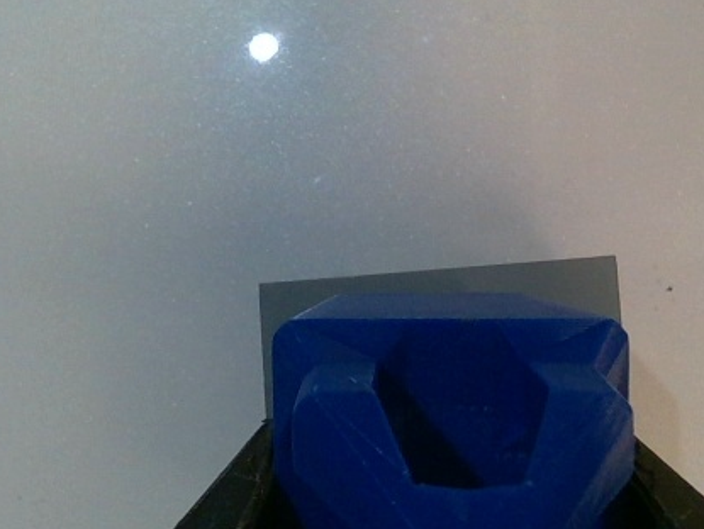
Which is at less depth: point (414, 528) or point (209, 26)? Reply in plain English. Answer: Comparing point (414, 528) and point (209, 26), the smaller distance from the camera belongs to point (414, 528).
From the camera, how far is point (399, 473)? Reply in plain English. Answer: From the viewpoint of this photo, point (399, 473) is 6.8 centimeters away.
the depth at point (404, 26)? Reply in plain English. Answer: The estimated depth of point (404, 26) from the camera is 23.1 centimeters.
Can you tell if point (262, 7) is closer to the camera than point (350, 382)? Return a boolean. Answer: false
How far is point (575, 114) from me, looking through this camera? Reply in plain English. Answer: The distance between the camera and point (575, 114) comes out to 22.2 centimeters.
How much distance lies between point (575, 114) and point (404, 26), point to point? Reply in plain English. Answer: The distance separating point (575, 114) and point (404, 26) is roughly 6.5 centimeters.
